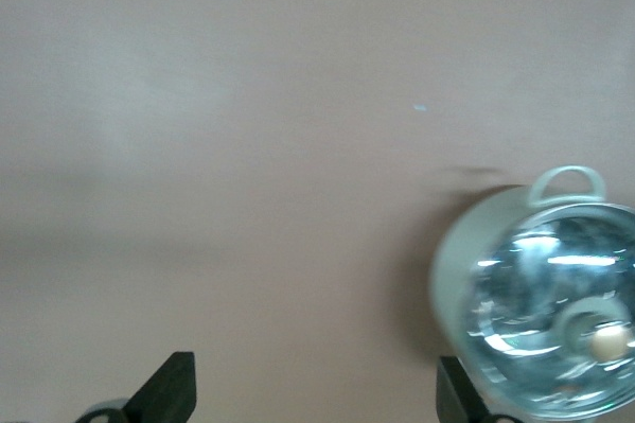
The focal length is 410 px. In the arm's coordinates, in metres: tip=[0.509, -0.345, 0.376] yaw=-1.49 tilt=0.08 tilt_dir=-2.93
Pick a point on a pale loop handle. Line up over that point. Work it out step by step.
Pale loop handle: pixel (538, 200)
Where the gripper would land: (331, 220)
Offset right in the image: about 0.219 m
Offset up in the image: about 0.033 m
Image right, in the arm's axes = (cos(yaw), sin(yaw)) = (cos(-1.49), sin(-1.49)) = (0.081, -0.997)
Image up, in the arm's axes = (-sin(yaw), cos(yaw)) = (0.997, 0.081)
Move = offset right * image right + offset up * image up = 0.219 * (0.081, -0.997) + 0.033 * (0.997, 0.081) = (0.051, -0.216) m
Target = tip + move = (0.509, -0.345) + (0.051, -0.216) = (0.560, -0.561) m
Length of the move = sqrt(0.051^2 + (-0.216)^2) = 0.222 m
Lined up to begin with (within 0.02 m)? 0.222 >= 0.02, so no
